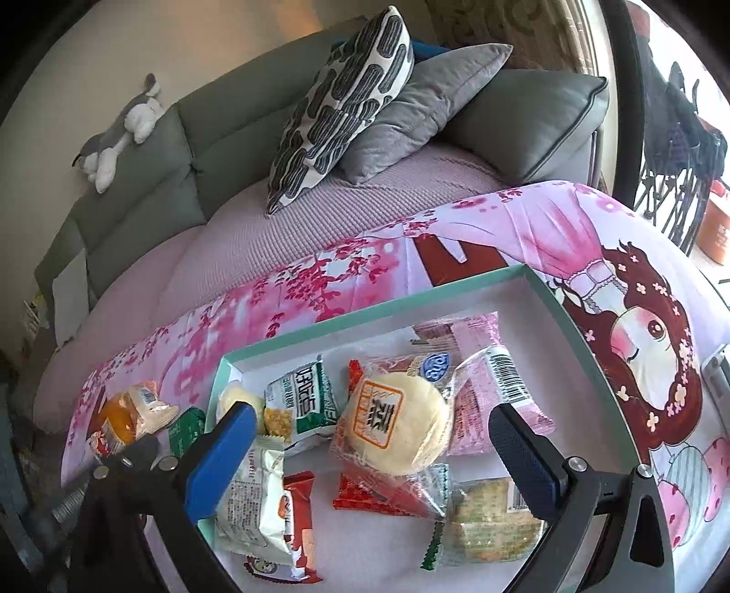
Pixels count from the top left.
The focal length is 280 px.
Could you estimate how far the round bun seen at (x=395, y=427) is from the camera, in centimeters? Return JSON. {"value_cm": 12.1}
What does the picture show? A gripper reaches over a tray of wrapped snacks on a table with a pink illustrated cloth, with a sofa and cushions behind.
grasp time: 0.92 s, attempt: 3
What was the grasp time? 0.92 s
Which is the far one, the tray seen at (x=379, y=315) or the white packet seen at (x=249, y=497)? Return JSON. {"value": "tray"}
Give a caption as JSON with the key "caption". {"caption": "Packaged snacks in a tray on a pink patterned tablecloth"}
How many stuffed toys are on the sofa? Just one
